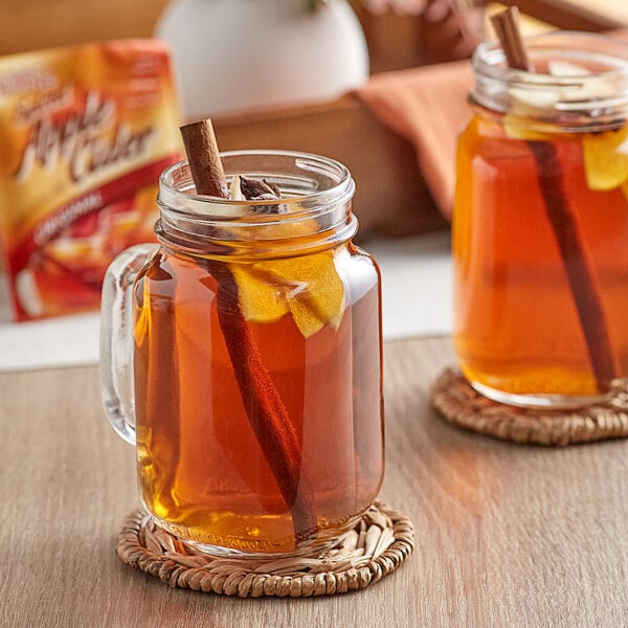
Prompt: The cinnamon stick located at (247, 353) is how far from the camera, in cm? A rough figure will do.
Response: Roughly 61 cm from the viewpoint.

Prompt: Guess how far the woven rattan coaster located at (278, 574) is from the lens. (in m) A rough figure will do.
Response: Estimated at 0.63 m.

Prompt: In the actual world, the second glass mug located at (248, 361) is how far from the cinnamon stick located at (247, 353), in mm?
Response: About 3 mm apart.

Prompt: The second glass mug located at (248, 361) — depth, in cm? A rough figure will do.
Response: Roughly 61 cm.

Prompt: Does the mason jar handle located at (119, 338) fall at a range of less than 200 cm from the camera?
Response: Yes.

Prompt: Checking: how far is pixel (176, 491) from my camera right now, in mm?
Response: That's 630 mm.

